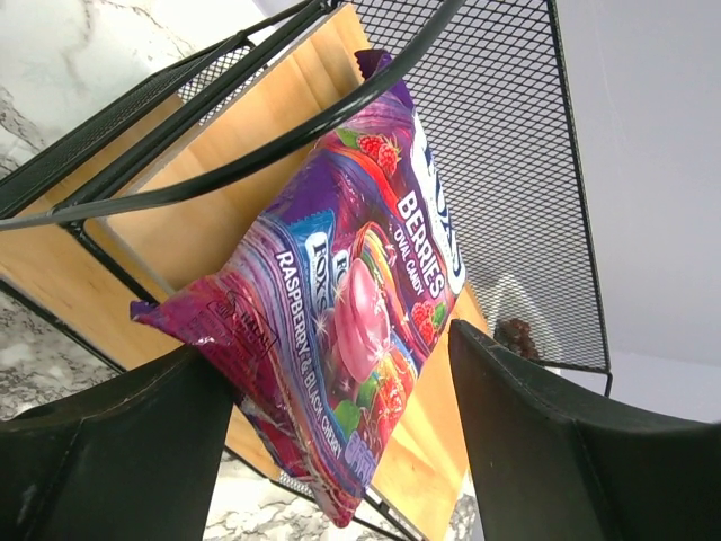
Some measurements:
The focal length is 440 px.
the wooden board at <174, 245> left or right of hand	left
fingertip advance needed to reach the wooden board at <174, 245>	13 mm
